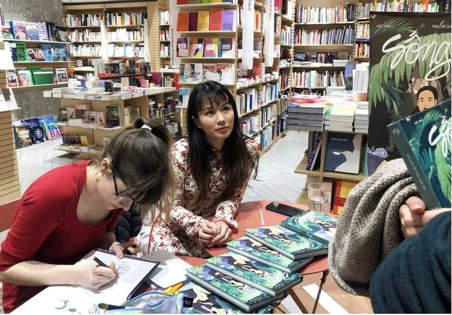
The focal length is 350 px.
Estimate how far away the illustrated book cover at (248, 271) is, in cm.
120.7
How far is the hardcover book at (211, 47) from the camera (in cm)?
447.7
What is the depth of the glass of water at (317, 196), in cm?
203.9
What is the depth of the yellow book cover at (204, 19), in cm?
437.5
